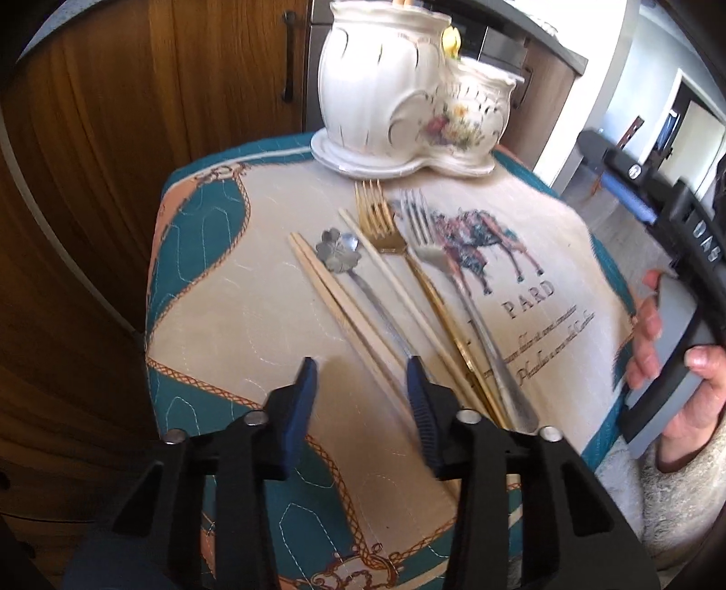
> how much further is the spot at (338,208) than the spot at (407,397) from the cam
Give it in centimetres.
Roughly 6.9 cm.
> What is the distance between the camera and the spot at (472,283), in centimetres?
Roughly 17.7 cm.
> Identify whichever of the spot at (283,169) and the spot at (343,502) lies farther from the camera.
The spot at (283,169).
